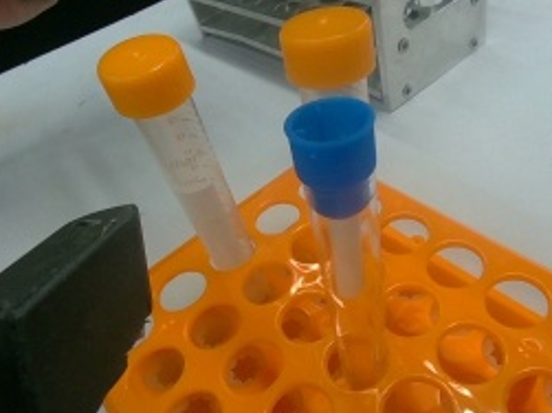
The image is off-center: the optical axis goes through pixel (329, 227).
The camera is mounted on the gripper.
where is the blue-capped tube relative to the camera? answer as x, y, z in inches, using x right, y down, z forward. (0.0, -0.8, 3.5)
